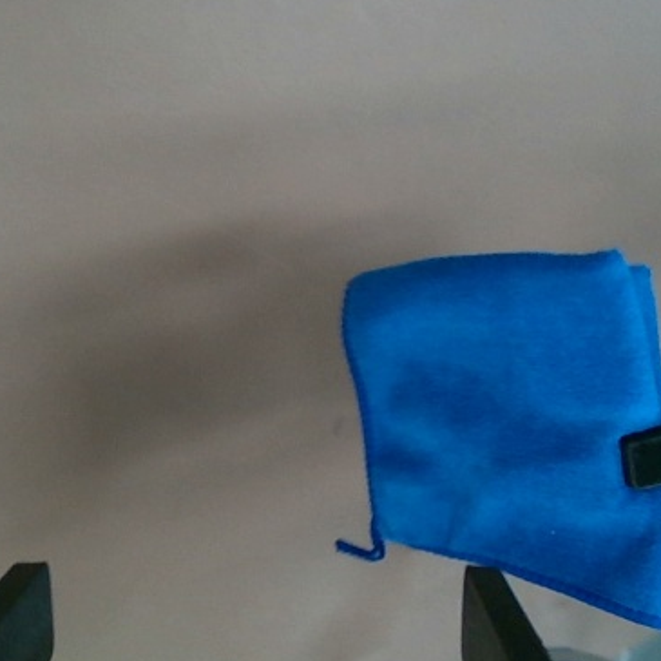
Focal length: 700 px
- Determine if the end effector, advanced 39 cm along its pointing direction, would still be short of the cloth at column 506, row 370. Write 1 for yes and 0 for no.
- 0
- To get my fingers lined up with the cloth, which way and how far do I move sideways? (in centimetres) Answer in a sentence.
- Measured left/right from the fingertips, the cloth sits 11.7 cm to the right.
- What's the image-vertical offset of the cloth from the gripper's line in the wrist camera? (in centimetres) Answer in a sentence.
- In the eye-in-hand camera, the up/down gap between the gripper's aim and the cloth is 3.0 cm up.
